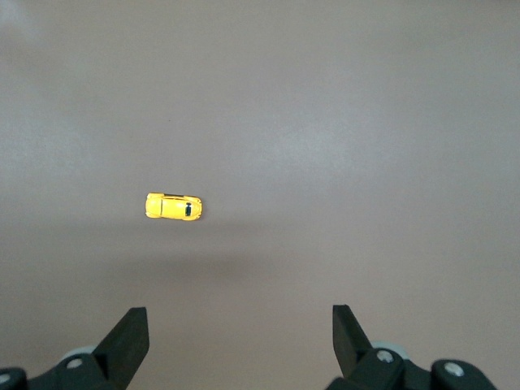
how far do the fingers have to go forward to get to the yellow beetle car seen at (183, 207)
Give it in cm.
41.5 cm in the pointing direction.
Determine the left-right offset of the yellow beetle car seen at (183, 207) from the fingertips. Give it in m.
0.130 m to the left to line up with the yellow beetle car seen at (183, 207).
